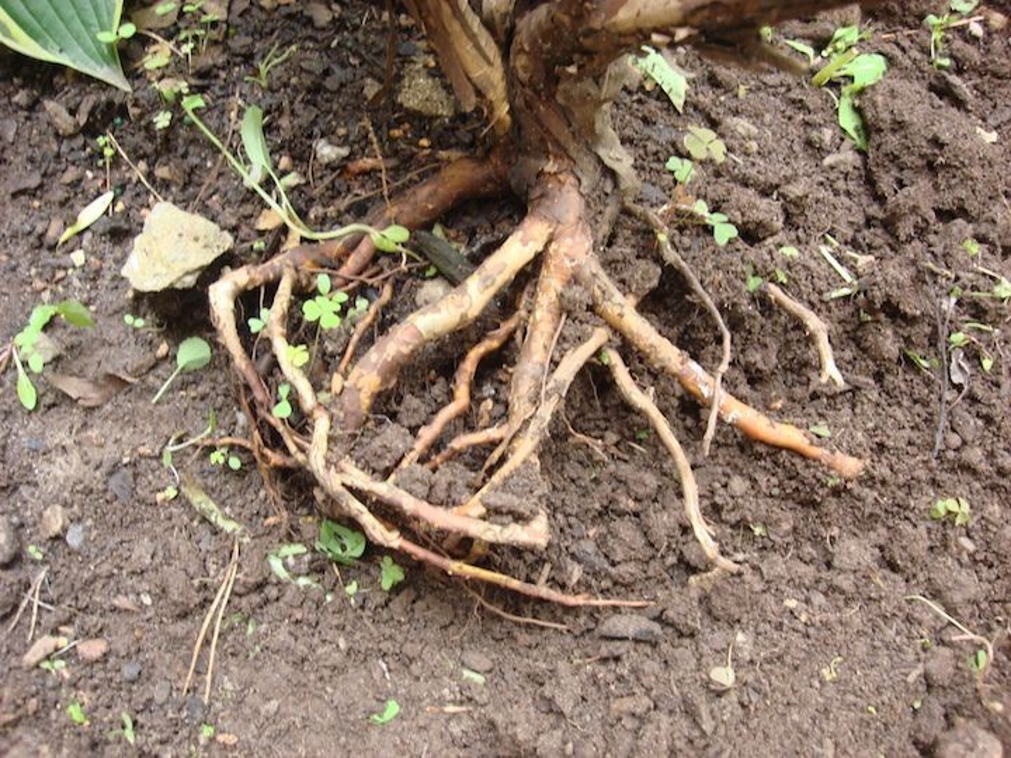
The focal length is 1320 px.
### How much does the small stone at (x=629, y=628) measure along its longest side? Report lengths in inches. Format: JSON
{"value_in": 1.3}

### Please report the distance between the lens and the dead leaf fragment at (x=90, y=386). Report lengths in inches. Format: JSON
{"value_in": 28.2}

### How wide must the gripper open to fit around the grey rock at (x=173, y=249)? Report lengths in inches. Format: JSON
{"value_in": 2.3}

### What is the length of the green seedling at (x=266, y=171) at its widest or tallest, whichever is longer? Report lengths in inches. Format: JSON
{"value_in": 5.9}

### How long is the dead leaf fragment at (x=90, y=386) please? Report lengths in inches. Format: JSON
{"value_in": 1.9}

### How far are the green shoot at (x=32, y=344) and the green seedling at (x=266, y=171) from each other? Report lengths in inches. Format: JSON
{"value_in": 6.3}

